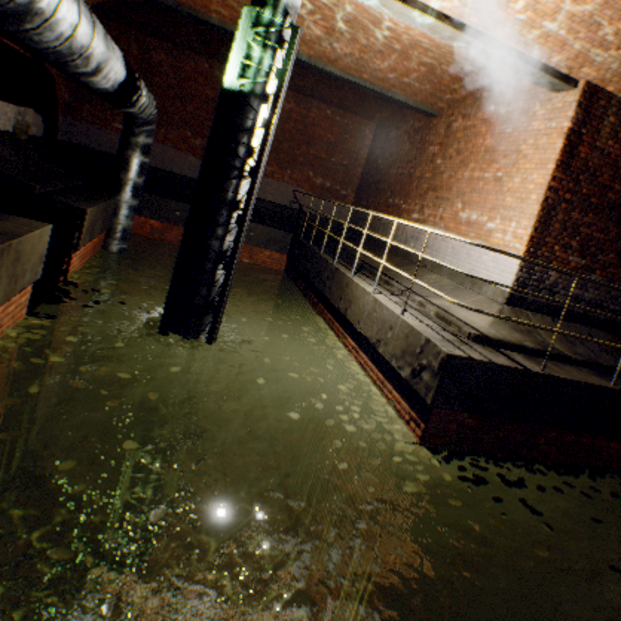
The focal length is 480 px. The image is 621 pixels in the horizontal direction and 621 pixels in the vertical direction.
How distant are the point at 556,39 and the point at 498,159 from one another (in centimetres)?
280

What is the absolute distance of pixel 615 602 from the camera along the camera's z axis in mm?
7596

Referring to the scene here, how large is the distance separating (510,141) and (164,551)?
9700 millimetres

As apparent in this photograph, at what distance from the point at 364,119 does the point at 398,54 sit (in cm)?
680

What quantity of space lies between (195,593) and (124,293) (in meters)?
8.90

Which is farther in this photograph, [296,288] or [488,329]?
[296,288]

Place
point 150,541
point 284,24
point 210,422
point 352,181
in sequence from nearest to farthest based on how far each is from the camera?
point 284,24
point 150,541
point 210,422
point 352,181

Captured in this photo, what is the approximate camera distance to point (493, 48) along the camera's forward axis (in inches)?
272

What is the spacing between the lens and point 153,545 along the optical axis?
781cm

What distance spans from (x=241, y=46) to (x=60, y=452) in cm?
783

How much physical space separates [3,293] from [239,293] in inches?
400

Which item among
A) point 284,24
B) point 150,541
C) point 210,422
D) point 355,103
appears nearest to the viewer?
point 284,24

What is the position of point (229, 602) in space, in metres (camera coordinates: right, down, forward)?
(-1.17, 4.35, 7.69)

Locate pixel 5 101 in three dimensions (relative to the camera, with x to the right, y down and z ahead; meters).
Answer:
(-5.96, -4.15, 9.56)

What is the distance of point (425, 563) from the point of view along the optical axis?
6.42m

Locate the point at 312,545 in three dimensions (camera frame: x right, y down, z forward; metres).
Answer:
(0.08, 3.88, 8.30)

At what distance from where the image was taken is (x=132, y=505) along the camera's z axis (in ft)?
25.2

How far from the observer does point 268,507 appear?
9525mm

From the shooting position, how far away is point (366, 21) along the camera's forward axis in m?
8.65

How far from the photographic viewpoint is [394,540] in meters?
6.18

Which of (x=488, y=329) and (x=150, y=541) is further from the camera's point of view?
(x=150, y=541)

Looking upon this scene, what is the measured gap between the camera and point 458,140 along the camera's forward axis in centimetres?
1080

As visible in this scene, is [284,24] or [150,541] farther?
[150,541]
